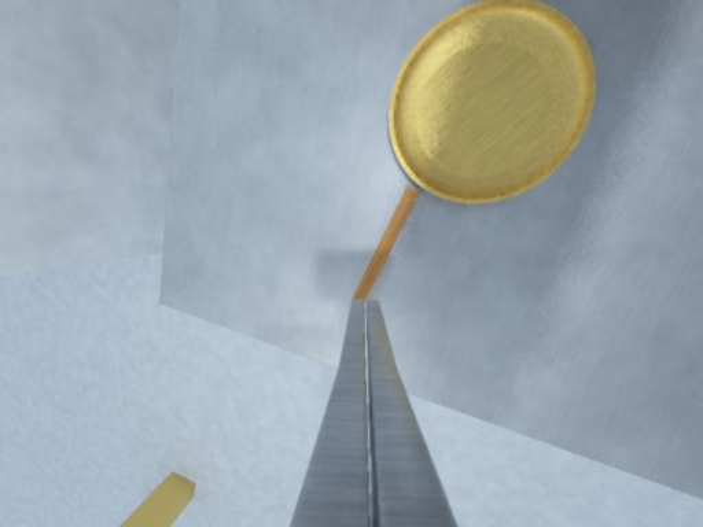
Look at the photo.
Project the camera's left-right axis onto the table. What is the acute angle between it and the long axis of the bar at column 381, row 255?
65°

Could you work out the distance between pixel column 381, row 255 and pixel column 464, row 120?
149 mm

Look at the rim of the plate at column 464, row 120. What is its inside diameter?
155 mm

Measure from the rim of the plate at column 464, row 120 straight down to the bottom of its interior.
12 mm

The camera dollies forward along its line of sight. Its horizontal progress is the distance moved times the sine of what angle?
17°

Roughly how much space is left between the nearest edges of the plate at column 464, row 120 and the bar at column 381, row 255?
5 mm

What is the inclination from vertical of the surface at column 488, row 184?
73°

